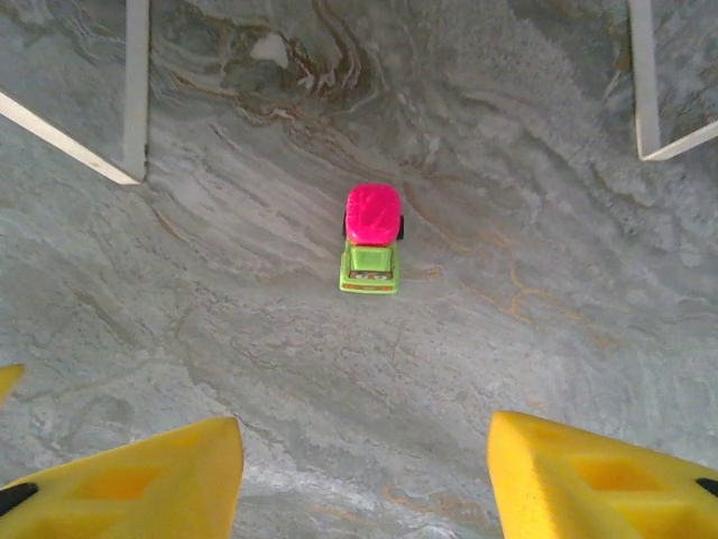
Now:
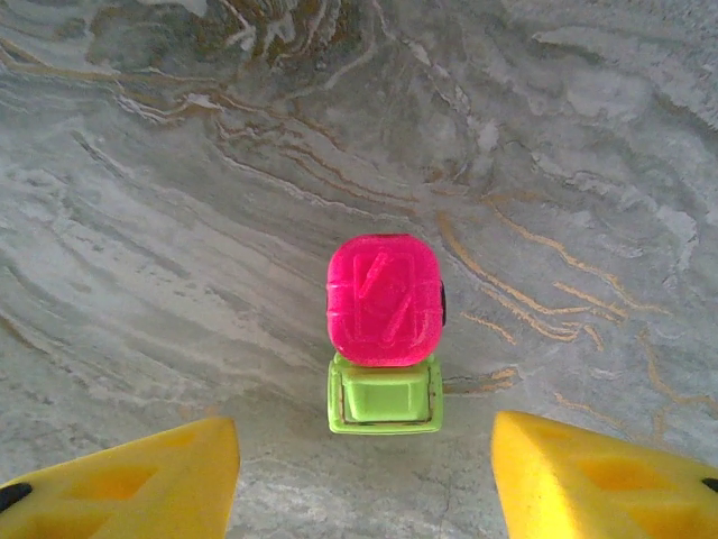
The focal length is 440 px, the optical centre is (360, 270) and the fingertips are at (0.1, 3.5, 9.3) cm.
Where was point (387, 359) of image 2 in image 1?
[372, 239]
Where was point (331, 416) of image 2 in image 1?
[341, 278]
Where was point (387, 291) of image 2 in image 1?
[375, 207]
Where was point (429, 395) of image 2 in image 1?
[391, 261]
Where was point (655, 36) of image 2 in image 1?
[526, 100]
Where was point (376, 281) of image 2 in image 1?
[370, 202]
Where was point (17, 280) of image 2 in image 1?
[173, 201]
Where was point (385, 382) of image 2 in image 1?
[370, 250]
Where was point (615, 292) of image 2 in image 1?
[496, 232]
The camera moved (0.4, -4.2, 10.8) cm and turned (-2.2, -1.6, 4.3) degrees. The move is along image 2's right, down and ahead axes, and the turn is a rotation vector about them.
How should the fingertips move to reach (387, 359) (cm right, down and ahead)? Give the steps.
In image 1: (372, 239)
Lens distortion: small
Without the rotation = (372, 239) rotated by (2.2, 1.6, -4.3) degrees = (381, 221)
Parallax in y = 221 − 359 = -138 px
Pixels from centre = 221 − 270 = -49 px
Depth = (focal length × move down − pixels from centre × move ahead) / parallax = (440 × (-4.2) − (-49) × 10.8) / (-138) = (-1848 − (-529.2)) / (-138) = -1318.8 / (-138) = 9.6 cm
Right of the camera = (x − centre x) × depth / focal length = (387 − 360) × 9.6 / 440 = 0.6 cm
Down from the camera = (y − centre y) × depth / focal length = (359 − 270) × 9.6 / 440 = 1.9 cm
Offset = (right, down, depth) − fingertips = (0.6, 1.9, 9.6) − (0.1, 3.5, 9.3) = (0.5, -1.6, 0.3) cm
Would closing now pinch that exact spot? maybe
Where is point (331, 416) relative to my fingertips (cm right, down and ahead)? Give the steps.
In image 1: (341, 278)
Lens distortion: small
Without the rotation = (341, 278) rotated by (2.2, 1.6, -4.3) degrees = (353, 262)
Parallax in y = 262 − 416 = -154 px
Pixels from centre = 262 − 270 = -8 px
Depth = (focal length × move down − pixels from centre × move ahead) / parallax = (440 × (-4.2) − (-8) × 10.8) / (-154) = (-1848 − (-86.4)) / (-154) = -1761.6 / (-154) = 11.4 cm
Right of the camera = (x − centre x) × depth / focal length = (331 − 360) × 11.4 / 440 = -0.8 cm
Down from the camera = (y − centre y) × depth / focal length = (416 − 270) × 11.4 / 440 = 3.8 cm
Offset = (right, down, depth) − fingertips = (-0.8, 3.8, 11.4) − (0.1, 3.5, 9.3) = (-0.9, 0.3, 2.1) cm
Would closing now pinch that exact spot? no
